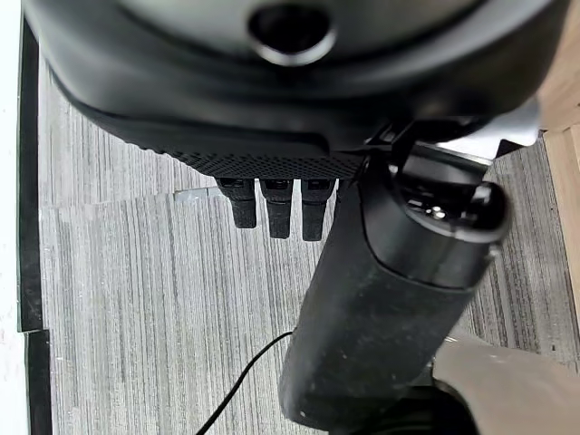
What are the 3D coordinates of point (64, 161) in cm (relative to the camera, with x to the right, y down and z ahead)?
(-57.4, -16.2, 66.9)

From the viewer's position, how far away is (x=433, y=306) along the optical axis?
6.6 centimetres

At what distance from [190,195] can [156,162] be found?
0.117 m

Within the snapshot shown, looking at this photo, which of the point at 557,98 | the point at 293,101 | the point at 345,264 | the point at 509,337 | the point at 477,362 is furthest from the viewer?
the point at 509,337

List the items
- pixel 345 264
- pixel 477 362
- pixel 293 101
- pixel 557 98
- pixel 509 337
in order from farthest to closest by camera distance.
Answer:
pixel 509 337, pixel 557 98, pixel 477 362, pixel 345 264, pixel 293 101

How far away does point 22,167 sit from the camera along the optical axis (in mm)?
643

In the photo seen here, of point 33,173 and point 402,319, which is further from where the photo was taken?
point 33,173

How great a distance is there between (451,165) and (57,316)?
84.9 cm

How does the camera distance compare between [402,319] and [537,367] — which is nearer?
[402,319]

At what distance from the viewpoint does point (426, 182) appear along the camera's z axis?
0.064 meters

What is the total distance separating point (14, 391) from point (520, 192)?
1.160m

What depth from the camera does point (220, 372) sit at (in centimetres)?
60.6

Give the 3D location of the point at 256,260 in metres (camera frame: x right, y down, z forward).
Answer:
(-0.107, 0.072, 0.628)

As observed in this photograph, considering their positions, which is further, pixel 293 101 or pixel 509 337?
pixel 509 337

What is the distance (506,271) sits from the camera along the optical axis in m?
0.590

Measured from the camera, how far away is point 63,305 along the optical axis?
634 mm

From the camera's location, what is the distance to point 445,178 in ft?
0.211

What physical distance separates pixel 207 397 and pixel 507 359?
2.114 ft

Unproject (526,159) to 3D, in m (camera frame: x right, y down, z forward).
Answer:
(0.488, -0.151, 0.608)

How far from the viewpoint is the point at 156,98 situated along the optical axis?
51mm

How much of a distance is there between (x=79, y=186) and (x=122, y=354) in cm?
40.5

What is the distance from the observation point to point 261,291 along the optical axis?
621 millimetres

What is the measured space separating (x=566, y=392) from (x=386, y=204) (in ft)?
0.336
